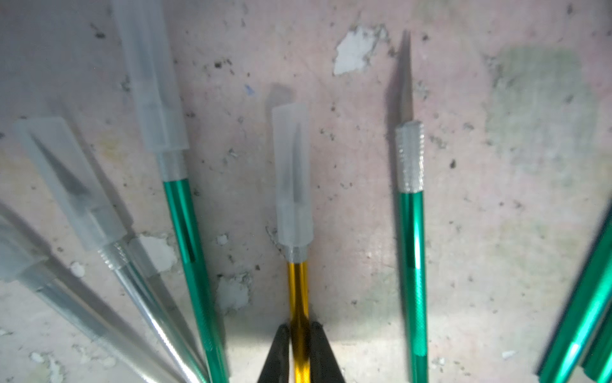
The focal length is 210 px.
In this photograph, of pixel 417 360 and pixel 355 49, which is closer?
pixel 355 49

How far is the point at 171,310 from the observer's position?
0.09 metres

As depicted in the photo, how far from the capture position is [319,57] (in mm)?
64

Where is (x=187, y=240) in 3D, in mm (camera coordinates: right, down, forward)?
(-39, 12, 75)

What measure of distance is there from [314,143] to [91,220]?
0.270 feet

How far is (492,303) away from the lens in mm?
88

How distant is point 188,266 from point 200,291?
0.01 metres

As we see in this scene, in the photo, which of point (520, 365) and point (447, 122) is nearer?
point (447, 122)

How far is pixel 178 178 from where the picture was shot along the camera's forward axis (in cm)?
6.9

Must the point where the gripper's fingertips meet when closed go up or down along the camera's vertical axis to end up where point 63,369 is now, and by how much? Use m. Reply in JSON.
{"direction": "down", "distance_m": 0.023}

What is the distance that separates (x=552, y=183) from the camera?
74 mm

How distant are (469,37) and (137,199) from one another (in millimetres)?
116

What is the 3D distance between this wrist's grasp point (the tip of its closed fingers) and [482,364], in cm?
8.6

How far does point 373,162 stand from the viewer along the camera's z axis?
7.3cm

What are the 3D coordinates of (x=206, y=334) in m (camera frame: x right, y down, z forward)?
(-0.038, 0.049, 0.087)

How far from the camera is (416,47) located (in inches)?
2.48

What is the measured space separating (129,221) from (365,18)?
0.10 m

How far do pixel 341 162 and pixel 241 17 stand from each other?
1.94 inches

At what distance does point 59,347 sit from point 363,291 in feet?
0.46

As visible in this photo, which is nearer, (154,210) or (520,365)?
(154,210)

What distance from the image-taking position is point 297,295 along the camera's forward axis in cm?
8.4

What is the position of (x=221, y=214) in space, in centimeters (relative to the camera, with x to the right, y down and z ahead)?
(-2.9, 0.4, 7.8)

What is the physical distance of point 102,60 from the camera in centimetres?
6.5

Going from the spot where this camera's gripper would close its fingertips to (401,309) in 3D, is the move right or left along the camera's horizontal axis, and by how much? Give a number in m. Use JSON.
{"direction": "right", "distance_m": 0.043}

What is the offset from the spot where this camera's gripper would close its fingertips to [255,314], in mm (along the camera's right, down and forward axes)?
(-19, -7, -5)
